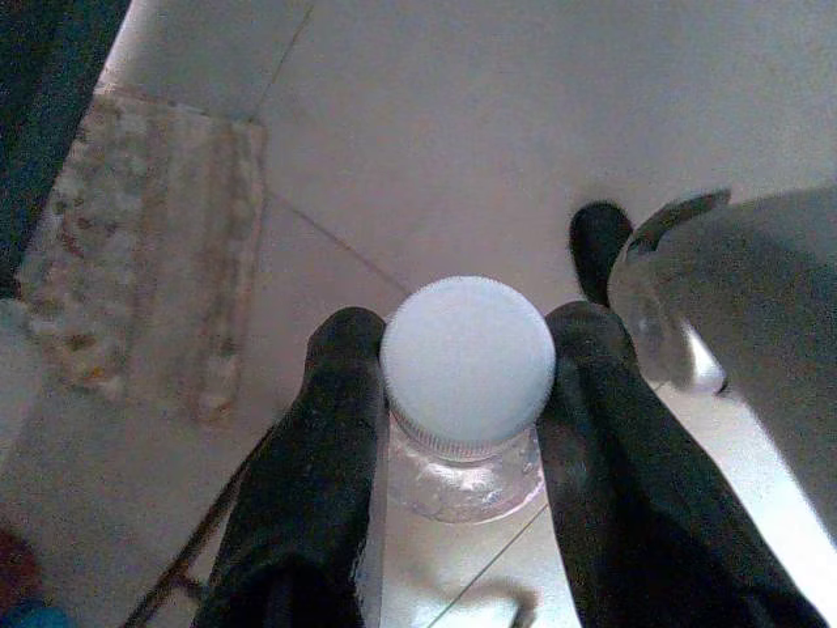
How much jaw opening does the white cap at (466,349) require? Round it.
1 in
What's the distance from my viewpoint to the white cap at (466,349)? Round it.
3 in
